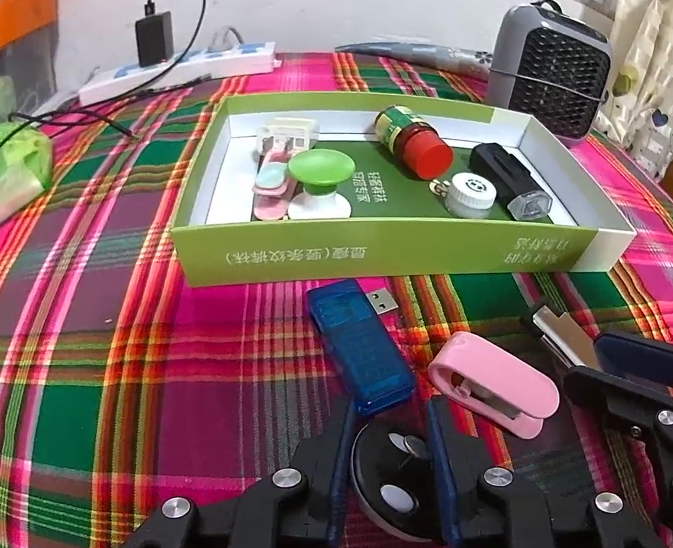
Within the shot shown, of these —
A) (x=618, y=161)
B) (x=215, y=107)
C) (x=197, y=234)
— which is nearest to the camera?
(x=197, y=234)

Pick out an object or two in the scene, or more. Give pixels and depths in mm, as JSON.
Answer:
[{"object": "grey fan heater", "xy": [551, 71], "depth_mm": 242}, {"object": "white round container", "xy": [471, 196], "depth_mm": 186}, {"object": "green box", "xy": [388, 256], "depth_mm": 157}, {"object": "green knob", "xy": [322, 169], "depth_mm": 172}, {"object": "power strip", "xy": [180, 71], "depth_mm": 354}, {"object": "plaid tablecloth", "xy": [90, 354], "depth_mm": 134}]

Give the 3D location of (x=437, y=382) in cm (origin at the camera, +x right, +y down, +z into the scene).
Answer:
(3.7, 4.0, 12.8)

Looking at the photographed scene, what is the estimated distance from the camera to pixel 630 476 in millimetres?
99

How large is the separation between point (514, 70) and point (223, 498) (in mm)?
343

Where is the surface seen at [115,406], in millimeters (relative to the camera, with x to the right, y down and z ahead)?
(-89, 48, 119)

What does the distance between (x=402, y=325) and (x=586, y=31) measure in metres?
0.307

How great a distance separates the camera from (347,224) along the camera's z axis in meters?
0.141

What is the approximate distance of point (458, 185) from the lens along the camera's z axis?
0.191m

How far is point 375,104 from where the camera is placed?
24.4 cm

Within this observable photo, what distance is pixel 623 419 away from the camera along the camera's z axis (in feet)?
0.298

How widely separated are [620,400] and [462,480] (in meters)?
0.078

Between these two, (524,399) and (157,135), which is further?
(157,135)

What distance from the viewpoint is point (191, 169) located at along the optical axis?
162 mm

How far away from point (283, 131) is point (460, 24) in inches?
22.10

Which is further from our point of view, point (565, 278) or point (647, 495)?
point (565, 278)

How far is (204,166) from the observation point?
0.185 m

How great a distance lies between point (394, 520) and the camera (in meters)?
0.088
